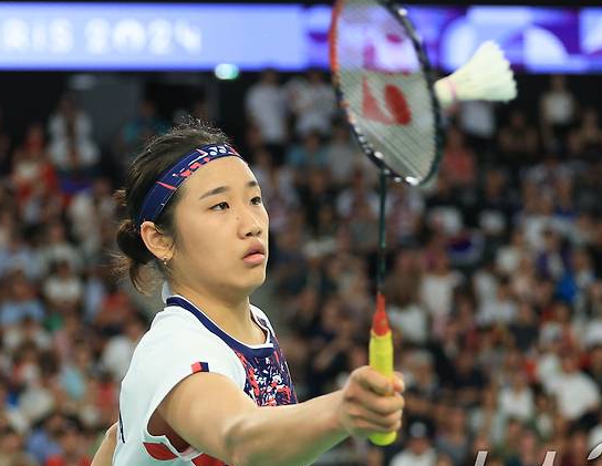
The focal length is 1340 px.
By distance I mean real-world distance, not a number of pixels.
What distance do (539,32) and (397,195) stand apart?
2.30 metres

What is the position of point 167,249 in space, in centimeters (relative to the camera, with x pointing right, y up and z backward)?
(-33, -4, -330)

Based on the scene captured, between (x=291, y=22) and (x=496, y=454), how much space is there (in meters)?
5.48

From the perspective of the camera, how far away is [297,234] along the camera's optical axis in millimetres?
13821

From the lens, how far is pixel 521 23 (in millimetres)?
14275

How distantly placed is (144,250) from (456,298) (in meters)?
9.63

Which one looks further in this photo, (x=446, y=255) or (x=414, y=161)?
(x=446, y=255)

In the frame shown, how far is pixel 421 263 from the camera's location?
1341 cm

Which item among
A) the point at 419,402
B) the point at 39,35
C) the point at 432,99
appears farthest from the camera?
the point at 39,35

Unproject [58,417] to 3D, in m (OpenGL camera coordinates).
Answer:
(-1.93, -1.46, -10.63)

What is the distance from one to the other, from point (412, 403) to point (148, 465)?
8.36m

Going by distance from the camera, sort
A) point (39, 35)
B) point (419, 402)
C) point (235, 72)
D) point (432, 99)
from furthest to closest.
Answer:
point (235, 72) → point (39, 35) → point (419, 402) → point (432, 99)

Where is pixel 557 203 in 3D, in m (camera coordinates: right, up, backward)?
(2.83, 0.33, -14.83)

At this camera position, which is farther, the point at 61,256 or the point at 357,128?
the point at 61,256

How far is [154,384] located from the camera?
2.91m

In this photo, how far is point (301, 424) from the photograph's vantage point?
8.33ft

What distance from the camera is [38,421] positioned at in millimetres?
10939

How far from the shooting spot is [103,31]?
13792 mm

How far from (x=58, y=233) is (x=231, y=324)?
403 inches

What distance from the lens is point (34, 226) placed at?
1356cm

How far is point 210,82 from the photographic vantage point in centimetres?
1797

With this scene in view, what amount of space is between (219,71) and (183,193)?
12506mm

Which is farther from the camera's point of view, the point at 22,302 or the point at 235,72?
the point at 235,72
